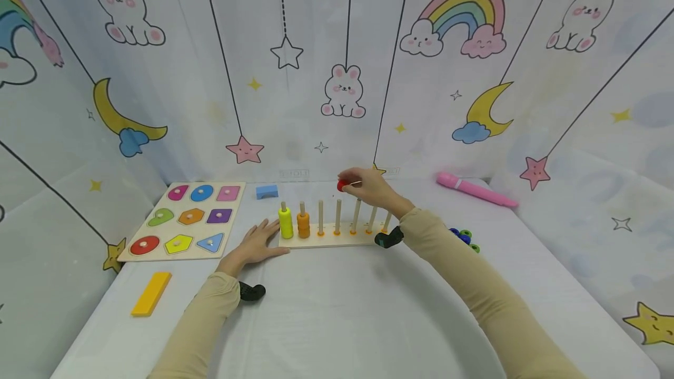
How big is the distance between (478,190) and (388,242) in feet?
1.562

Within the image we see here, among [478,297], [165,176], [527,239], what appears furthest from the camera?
[165,176]

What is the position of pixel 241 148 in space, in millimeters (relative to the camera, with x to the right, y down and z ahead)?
(-261, -128, 694)

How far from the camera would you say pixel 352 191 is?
0.511 meters

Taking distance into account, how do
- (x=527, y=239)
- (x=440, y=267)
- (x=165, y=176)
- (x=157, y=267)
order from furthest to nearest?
(x=165, y=176), (x=527, y=239), (x=157, y=267), (x=440, y=267)

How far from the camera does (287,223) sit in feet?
1.874

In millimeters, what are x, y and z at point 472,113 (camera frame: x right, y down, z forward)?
(379, -233, 681)

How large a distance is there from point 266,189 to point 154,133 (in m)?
0.324

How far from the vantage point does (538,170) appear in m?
0.661

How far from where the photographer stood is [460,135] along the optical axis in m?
0.728

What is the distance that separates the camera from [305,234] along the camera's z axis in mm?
603

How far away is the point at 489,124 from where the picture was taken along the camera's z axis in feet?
2.326

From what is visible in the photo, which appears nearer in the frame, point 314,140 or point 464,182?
point 314,140

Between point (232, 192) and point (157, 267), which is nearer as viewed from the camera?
point (157, 267)

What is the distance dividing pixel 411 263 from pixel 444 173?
15.35 inches

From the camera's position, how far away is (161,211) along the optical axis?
2.174ft

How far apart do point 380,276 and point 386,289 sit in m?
0.032

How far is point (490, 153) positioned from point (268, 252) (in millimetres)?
730

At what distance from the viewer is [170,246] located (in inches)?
22.69

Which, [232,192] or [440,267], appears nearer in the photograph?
[440,267]

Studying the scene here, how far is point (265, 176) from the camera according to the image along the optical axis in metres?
0.775

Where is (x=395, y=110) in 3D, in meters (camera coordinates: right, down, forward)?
(0.160, -0.235, 0.659)

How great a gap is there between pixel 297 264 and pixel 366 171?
28.3 centimetres
